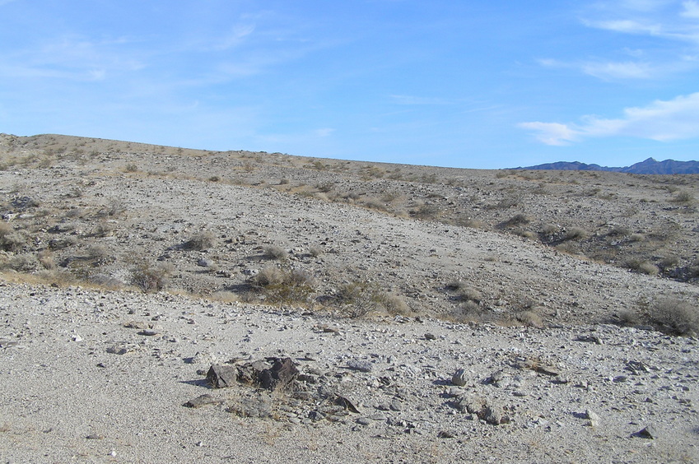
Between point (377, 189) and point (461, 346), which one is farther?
point (377, 189)

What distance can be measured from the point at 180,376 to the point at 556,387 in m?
5.00

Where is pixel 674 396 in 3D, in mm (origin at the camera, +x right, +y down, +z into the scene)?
(4401, 2234, 7113)

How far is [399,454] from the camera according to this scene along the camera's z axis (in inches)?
202

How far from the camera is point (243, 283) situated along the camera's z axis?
13625mm

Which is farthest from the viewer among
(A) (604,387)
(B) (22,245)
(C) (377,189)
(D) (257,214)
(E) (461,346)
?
(C) (377,189)

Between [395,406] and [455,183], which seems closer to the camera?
[395,406]

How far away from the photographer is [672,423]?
6.28 meters

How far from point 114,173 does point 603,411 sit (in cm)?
2706

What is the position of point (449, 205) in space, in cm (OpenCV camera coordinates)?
(507, -136, 2673)

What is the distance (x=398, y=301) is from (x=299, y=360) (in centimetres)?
504

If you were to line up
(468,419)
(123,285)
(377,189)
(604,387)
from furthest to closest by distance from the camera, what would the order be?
(377,189), (123,285), (604,387), (468,419)

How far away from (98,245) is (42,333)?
8217 mm

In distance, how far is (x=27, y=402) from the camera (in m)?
5.74

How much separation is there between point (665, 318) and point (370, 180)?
2260 centimetres

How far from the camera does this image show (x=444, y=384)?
700 centimetres

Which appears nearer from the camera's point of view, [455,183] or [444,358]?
[444,358]

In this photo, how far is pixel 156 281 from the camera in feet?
42.9

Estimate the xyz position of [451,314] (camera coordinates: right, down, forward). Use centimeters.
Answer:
(241, 196, 1243)

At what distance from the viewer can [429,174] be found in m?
41.5

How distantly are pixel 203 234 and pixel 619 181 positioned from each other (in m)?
36.9

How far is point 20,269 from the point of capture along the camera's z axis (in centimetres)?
1398

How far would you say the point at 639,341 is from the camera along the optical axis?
9922 millimetres
